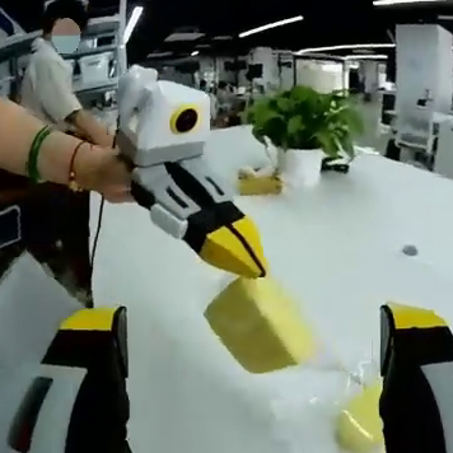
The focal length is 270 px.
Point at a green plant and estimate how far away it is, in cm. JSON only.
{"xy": [299, 118], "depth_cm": 71.9}
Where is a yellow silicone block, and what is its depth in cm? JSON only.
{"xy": [255, 317], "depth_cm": 19.2}
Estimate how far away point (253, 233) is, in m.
0.220
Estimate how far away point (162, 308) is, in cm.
40.6
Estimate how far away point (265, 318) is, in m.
0.188
